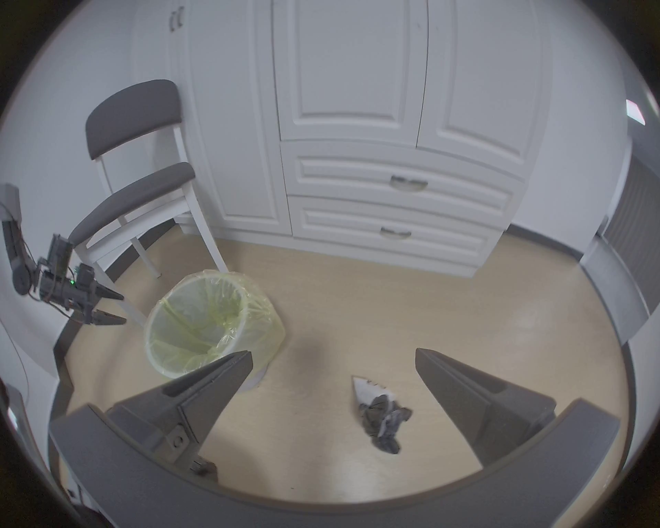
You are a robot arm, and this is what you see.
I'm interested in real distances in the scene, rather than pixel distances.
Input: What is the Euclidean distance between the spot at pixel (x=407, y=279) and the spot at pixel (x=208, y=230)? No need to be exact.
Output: Somewhere around 70 centimeters.
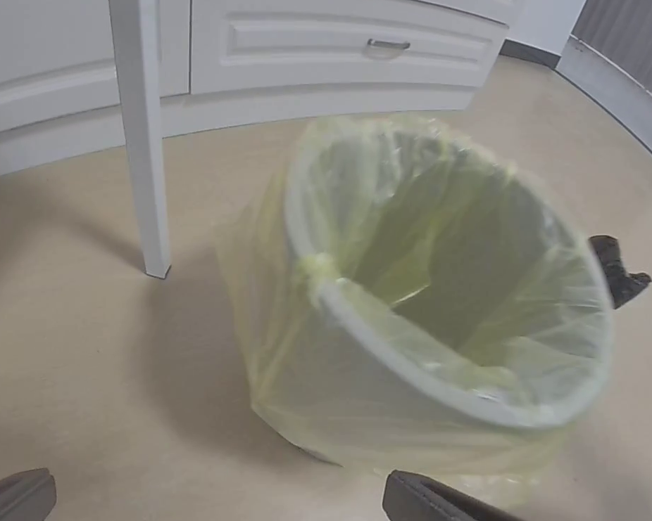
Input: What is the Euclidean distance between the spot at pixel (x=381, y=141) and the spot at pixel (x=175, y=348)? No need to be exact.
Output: Somewhere around 28 centimeters.
